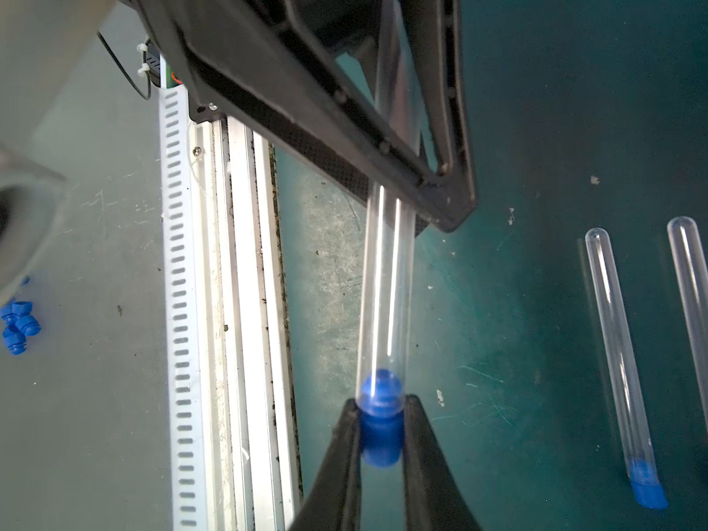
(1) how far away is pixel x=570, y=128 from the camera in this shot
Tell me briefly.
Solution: The depth of pixel x=570, y=128 is 20.8 centimetres.
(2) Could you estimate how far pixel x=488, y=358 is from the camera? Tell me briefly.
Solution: The picture puts pixel x=488, y=358 at a depth of 21.9 centimetres.
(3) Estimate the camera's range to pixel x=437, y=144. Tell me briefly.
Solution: The camera is separated from pixel x=437, y=144 by 7.9 centimetres.
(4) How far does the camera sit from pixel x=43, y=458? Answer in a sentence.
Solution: In this image, the depth of pixel x=43, y=458 is roughly 36.7 centimetres.
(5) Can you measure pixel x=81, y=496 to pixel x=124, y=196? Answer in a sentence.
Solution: A string stretched from pixel x=81, y=496 to pixel x=124, y=196 would measure 29.8 centimetres.
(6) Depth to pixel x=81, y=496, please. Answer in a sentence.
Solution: From where the picture was taken, pixel x=81, y=496 is about 34.5 centimetres away.
